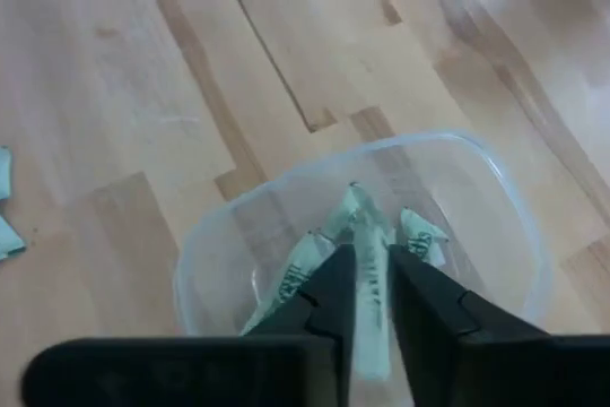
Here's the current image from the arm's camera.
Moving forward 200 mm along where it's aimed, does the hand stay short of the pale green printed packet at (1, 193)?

no

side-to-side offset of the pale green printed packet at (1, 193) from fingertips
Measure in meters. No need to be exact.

Approximately 0.18 m to the left.

